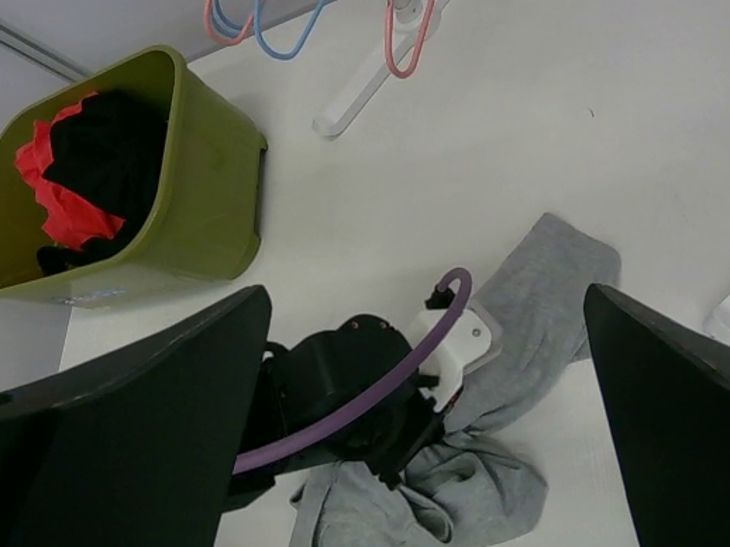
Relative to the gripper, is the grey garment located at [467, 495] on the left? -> no
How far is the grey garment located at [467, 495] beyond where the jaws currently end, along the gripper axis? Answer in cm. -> about 4.0 centimetres
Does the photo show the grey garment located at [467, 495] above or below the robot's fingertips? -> below
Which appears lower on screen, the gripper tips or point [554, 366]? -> point [554, 366]
